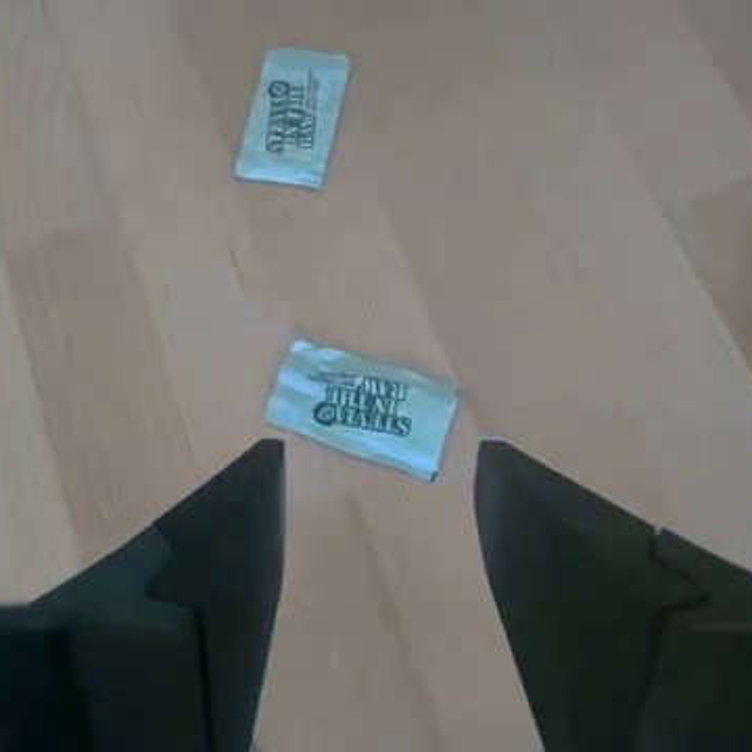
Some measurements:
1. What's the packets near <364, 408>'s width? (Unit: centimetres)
The span of the packets near <364, 408> from edge to edge is 3 cm.
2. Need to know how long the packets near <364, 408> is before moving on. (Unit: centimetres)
Judging from the image, the packets near <364, 408> are about 6 cm long.
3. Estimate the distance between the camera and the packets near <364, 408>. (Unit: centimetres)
The distance between the camera and the packets near <364, 408> comes out to 23 cm.
